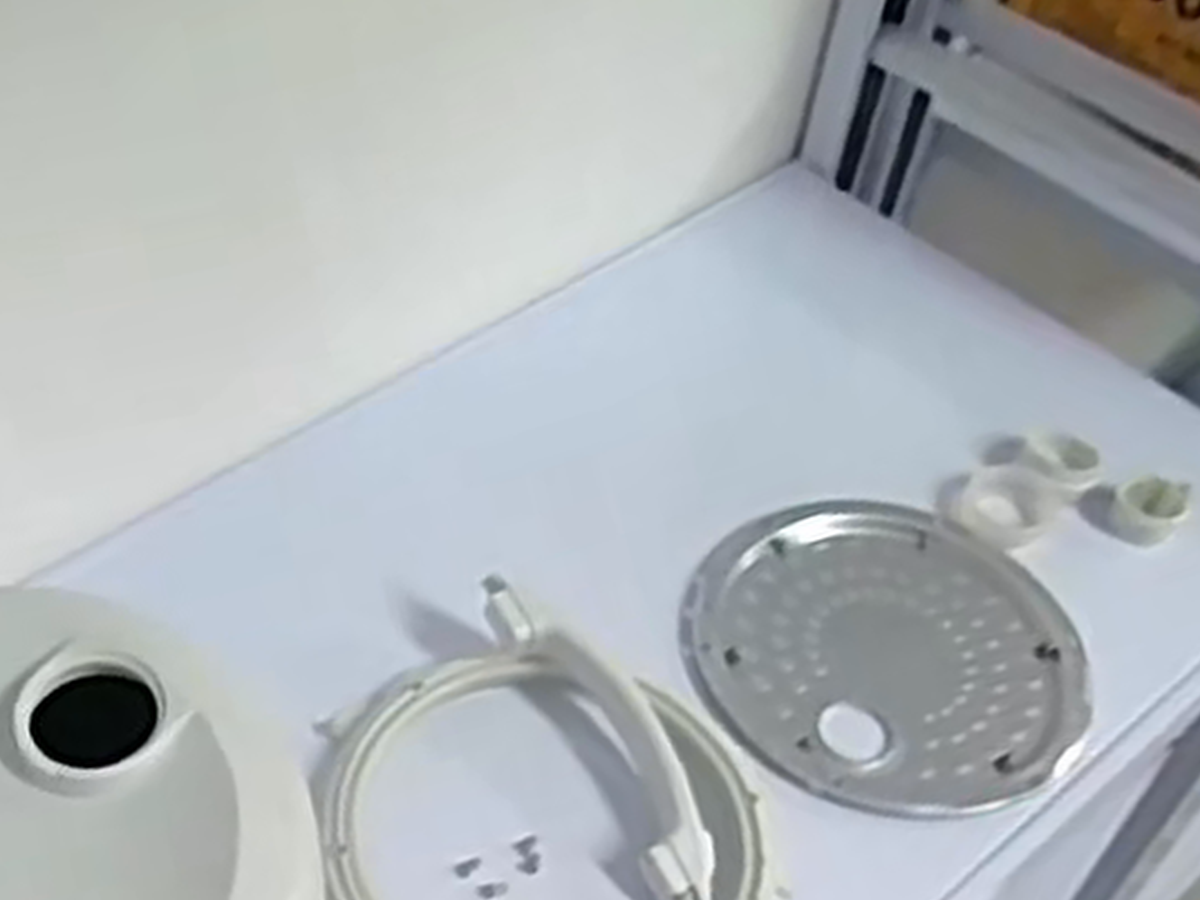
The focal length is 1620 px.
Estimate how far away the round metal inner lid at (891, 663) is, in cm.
77.7
